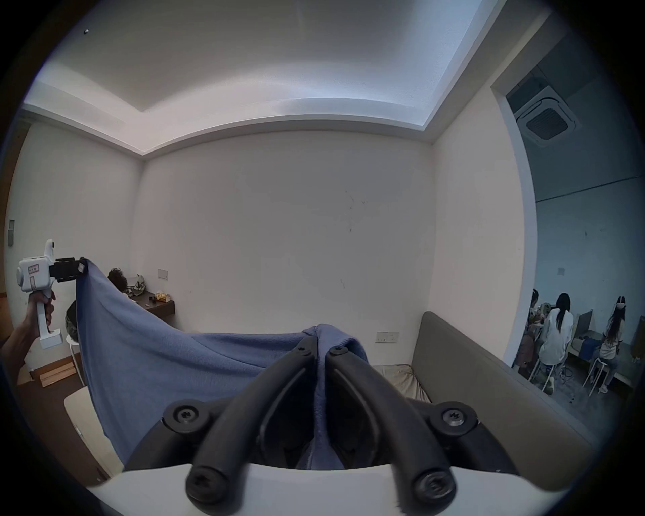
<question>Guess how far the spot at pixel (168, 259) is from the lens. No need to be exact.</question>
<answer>It's 1.50 m away.</answer>
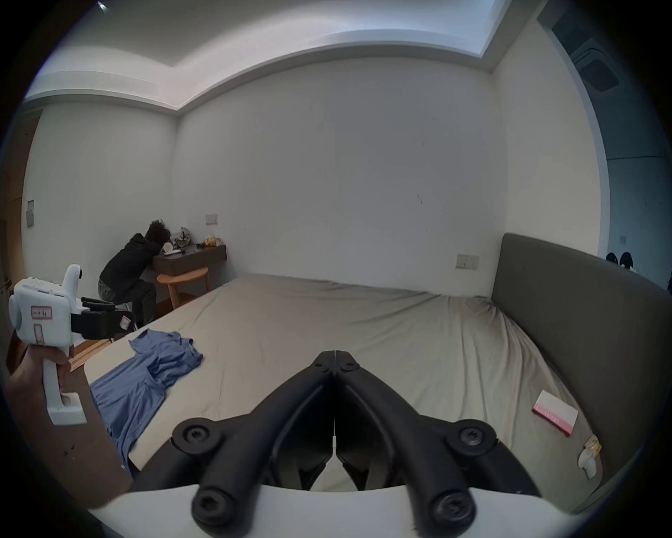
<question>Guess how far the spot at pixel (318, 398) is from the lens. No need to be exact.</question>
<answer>It's 0.07 m away.</answer>
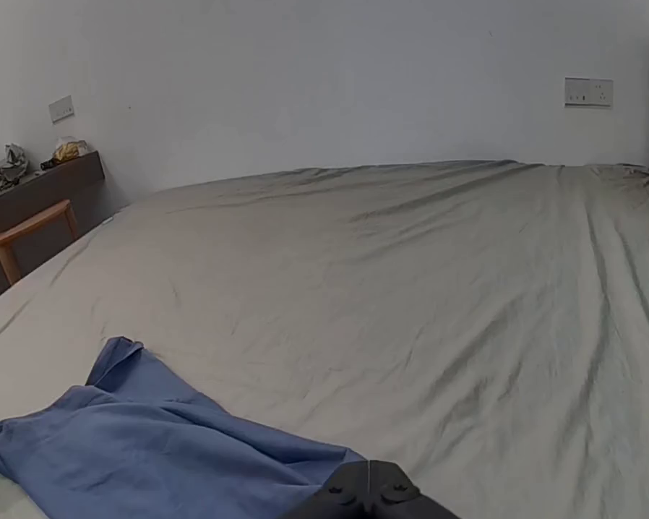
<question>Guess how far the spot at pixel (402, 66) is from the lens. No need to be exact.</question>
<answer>It's 1.26 m away.</answer>
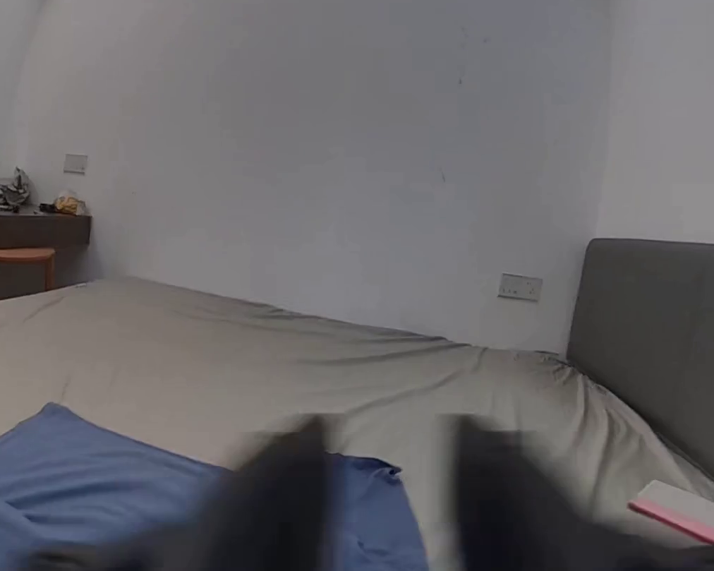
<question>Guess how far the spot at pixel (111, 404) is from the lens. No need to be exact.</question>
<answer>It's 0.68 m away.</answer>
